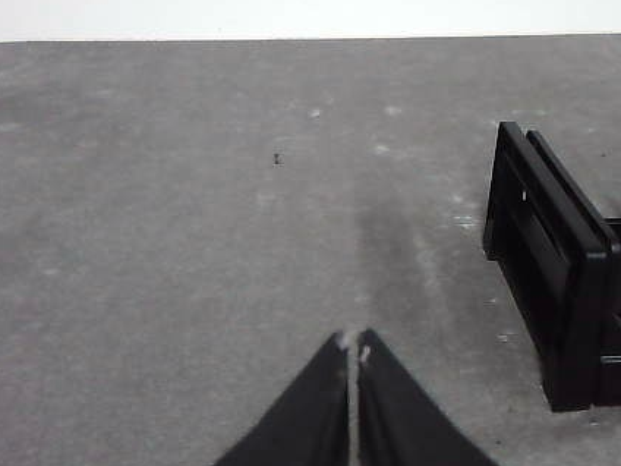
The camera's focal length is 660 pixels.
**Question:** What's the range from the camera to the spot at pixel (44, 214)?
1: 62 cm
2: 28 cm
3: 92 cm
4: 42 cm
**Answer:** 4

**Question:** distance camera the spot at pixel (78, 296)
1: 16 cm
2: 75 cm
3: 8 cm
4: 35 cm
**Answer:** 4

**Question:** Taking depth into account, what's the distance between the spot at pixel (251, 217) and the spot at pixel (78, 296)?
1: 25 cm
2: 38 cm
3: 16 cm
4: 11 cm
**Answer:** 4

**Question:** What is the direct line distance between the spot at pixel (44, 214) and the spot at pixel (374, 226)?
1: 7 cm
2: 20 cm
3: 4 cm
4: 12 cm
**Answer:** 2

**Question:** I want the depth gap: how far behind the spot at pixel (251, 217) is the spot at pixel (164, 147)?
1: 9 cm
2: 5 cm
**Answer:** 1

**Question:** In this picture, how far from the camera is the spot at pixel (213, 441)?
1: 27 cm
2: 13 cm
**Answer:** 1

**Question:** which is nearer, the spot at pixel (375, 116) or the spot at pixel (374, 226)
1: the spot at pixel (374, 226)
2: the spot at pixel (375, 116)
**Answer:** 1

